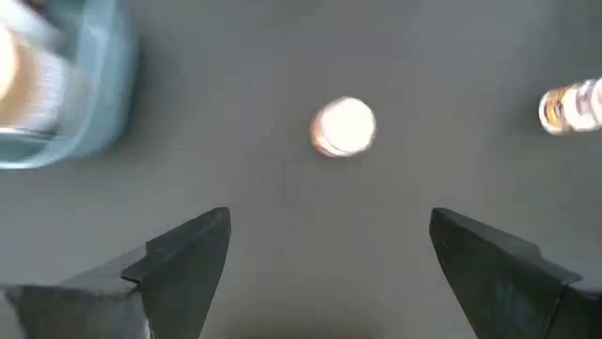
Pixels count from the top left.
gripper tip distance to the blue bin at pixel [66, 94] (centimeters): 18.8
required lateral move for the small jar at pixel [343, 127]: right
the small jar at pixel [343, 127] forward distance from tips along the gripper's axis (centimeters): 11.8
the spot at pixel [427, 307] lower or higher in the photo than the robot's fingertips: lower
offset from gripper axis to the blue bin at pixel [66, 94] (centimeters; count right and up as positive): -15.8, 3.7
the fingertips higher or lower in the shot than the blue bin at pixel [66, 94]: lower
